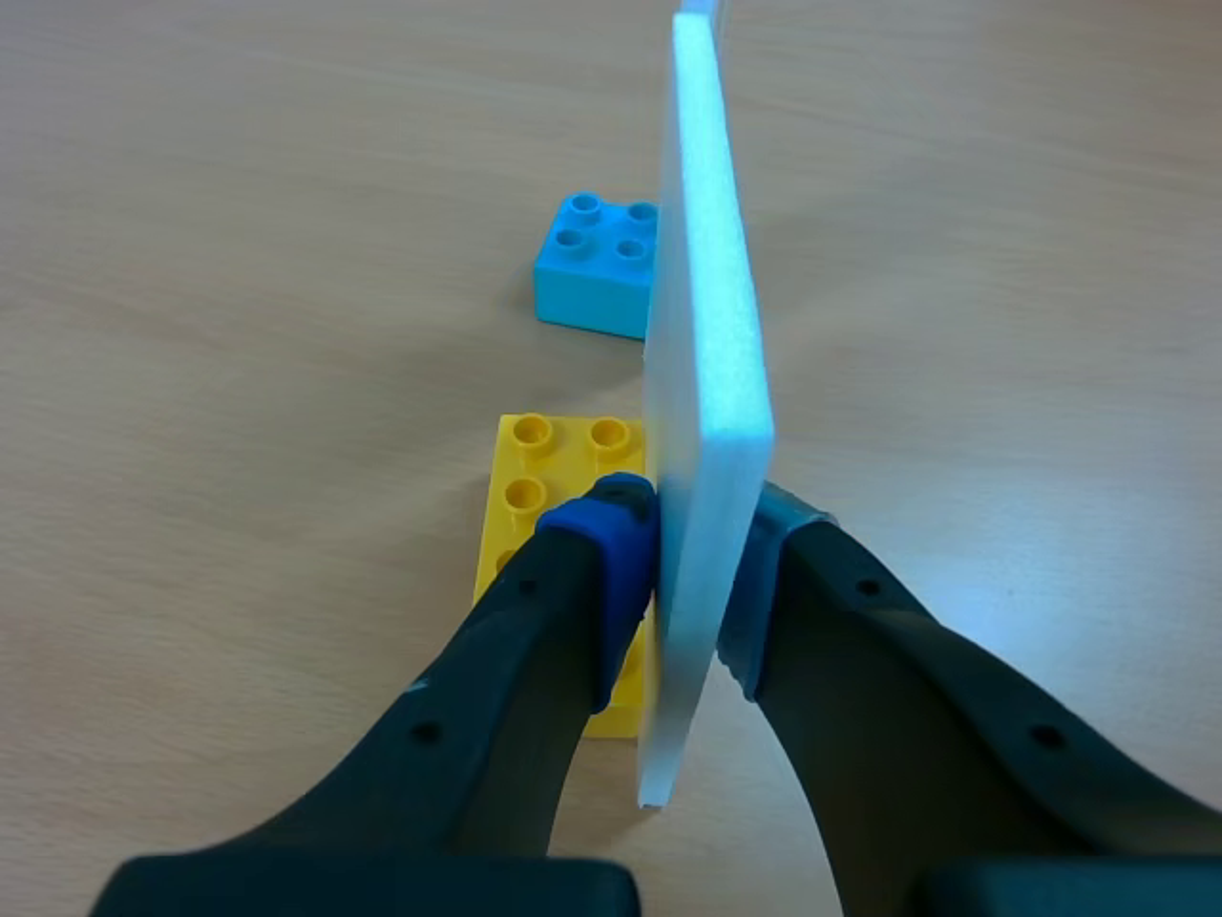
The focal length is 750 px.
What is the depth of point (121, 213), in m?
0.22
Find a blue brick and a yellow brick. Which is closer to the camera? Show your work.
Blue brick: at (596, 260), depth ~ 18.8 cm
Yellow brick: at (527, 467), depth ~ 15.2 cm
Depths: 15.2 < 18.8
Closer: yellow brick
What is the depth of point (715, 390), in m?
0.07
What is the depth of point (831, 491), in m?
0.18
